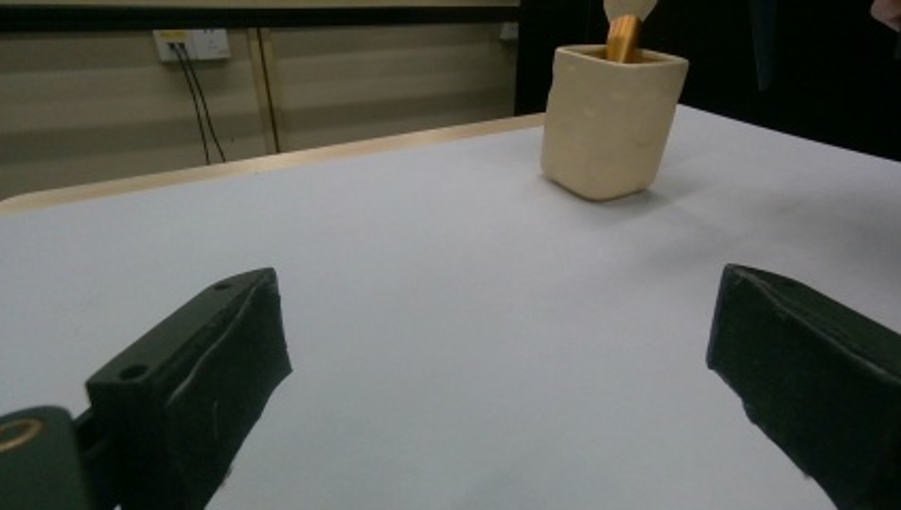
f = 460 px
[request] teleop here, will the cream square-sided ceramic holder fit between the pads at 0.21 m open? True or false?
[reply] True.
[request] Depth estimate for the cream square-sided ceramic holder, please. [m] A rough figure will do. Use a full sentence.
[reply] The distance between the camera and the cream square-sided ceramic holder comes out to 0.34 m.
